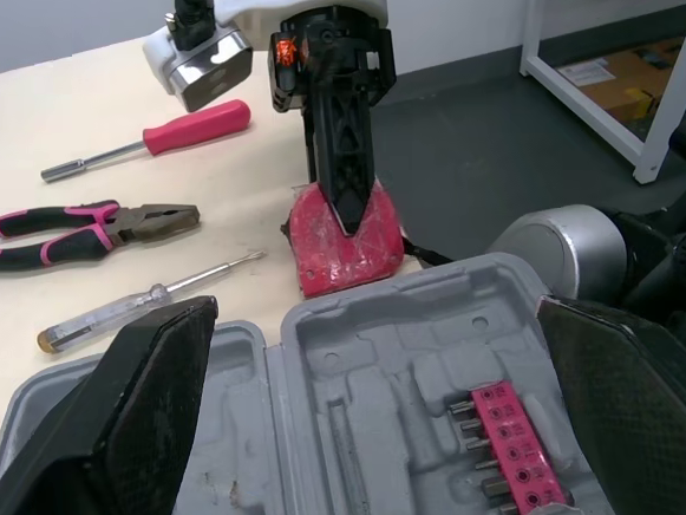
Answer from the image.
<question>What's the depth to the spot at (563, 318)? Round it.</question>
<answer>Approx. 4 inches.</answer>
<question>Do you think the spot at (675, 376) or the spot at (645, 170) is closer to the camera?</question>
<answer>The spot at (675, 376).</answer>
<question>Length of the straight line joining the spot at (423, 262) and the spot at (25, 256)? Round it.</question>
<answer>Approx. 10 inches.</answer>
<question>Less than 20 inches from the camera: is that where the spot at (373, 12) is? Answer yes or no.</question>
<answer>Yes.</answer>
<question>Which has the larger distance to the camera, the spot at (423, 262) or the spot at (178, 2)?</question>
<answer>The spot at (423, 262).</answer>
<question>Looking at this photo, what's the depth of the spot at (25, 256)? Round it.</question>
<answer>Approx. 12 inches.</answer>
